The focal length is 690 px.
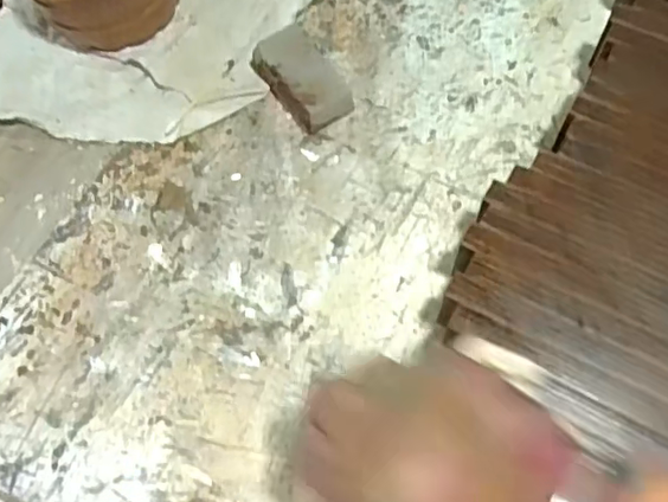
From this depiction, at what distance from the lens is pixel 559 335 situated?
343 millimetres

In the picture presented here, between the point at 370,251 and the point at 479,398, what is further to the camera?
the point at 370,251

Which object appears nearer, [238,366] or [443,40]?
[238,366]

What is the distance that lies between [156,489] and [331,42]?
1.040 ft

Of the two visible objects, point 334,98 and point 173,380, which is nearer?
point 173,380

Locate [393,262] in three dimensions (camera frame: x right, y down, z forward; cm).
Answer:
(3.6, 0.7, 41.5)

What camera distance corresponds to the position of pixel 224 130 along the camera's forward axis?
460 millimetres

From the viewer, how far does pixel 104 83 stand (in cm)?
48.1

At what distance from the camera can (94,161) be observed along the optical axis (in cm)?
45.6

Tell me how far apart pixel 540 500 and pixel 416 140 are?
25.9cm

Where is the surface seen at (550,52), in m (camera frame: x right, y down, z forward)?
(0.150, -0.138, 0.477)

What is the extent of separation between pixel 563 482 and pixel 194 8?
413 mm

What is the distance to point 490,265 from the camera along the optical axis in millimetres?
362

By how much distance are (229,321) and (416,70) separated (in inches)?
8.55

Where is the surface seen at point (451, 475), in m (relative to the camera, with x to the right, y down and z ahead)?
(0.045, 0.085, 0.260)

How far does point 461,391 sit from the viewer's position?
0.276 m

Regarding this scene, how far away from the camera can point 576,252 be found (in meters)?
0.364

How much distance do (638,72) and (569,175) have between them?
0.087 meters

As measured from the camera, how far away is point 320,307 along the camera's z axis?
1.324ft

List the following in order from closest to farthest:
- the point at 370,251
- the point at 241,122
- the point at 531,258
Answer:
the point at 531,258, the point at 370,251, the point at 241,122

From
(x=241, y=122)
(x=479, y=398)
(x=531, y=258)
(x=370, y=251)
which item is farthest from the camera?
(x=241, y=122)

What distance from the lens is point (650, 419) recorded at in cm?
32.6

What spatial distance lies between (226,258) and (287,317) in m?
0.055
